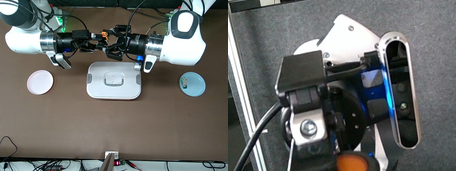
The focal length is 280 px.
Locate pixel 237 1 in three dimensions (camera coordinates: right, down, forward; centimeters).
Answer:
(-48.1, -38.8, 145.8)

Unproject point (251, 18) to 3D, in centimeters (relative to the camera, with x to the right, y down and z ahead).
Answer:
(-43.7, -32.5, 151.3)

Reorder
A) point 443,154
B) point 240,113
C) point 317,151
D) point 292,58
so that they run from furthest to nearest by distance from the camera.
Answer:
point 240,113, point 443,154, point 292,58, point 317,151

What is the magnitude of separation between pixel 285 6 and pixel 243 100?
1.646ft

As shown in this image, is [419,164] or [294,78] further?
[419,164]

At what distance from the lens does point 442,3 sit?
1345 millimetres

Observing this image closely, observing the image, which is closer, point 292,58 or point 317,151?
point 317,151

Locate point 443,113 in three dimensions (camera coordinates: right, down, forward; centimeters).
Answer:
(51.5, 14.5, 138.5)

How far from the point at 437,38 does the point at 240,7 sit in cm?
102.7

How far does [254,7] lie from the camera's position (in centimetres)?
151.6

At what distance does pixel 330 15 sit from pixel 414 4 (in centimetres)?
41.9

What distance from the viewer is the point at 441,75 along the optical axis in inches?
54.05

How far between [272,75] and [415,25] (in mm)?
763

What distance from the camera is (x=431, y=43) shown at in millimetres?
1373

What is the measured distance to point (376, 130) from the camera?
30.1 cm

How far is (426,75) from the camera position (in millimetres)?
1390

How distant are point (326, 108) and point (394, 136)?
0.408ft

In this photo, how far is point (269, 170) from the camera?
1.55m

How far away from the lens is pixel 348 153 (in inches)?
7.17

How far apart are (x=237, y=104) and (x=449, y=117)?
3.515ft

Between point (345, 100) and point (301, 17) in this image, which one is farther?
point (301, 17)

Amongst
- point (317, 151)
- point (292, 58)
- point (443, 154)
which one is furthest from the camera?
point (443, 154)

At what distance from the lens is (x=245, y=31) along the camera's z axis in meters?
1.52
